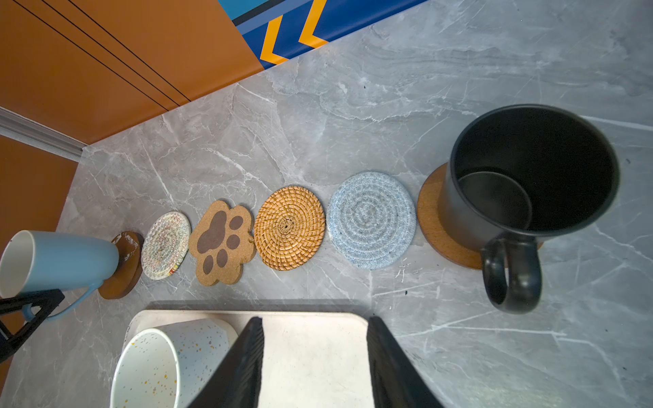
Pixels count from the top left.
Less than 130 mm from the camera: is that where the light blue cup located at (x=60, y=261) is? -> No
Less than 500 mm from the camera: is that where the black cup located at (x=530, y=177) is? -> Yes
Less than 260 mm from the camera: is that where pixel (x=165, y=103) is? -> No
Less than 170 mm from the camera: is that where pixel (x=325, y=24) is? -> No
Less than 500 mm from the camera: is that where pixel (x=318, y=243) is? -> Yes
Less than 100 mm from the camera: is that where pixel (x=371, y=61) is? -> No
